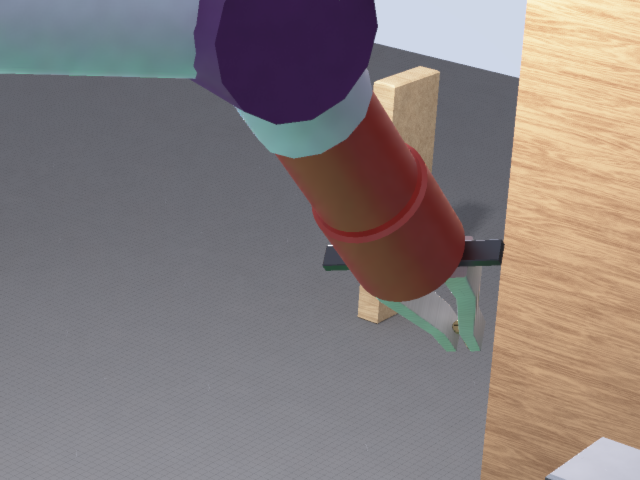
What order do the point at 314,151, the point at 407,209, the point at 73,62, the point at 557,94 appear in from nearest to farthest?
the point at 73,62
the point at 314,151
the point at 407,209
the point at 557,94

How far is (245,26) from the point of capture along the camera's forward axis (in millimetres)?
774

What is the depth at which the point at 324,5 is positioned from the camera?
790 mm

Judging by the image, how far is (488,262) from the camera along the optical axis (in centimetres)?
95.9

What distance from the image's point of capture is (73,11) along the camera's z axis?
0.764m

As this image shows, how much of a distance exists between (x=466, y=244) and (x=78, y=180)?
3.808 m

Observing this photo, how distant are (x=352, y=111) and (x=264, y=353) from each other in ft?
9.790

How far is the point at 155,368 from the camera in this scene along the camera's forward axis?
146.64 inches

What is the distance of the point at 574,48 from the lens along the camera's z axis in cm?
257.3

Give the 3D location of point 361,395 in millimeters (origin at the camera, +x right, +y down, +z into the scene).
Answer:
(79, 297, 3664)

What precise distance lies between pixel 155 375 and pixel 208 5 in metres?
2.953

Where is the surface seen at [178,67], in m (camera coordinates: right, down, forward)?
(-0.059, -0.072, 0.797)

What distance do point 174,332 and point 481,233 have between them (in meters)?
0.950

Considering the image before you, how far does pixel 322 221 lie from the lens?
930 millimetres

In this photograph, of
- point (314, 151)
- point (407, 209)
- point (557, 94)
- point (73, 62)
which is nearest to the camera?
point (73, 62)

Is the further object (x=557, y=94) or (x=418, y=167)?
(x=557, y=94)

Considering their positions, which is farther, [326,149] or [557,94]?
[557,94]

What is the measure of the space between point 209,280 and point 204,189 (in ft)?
1.924

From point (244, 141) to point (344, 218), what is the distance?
418.1 centimetres

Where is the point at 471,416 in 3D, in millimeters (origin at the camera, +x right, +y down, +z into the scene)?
(284, 331, 3606)

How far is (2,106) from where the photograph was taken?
5240mm

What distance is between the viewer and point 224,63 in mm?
775

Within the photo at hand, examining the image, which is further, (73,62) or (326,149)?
(326,149)
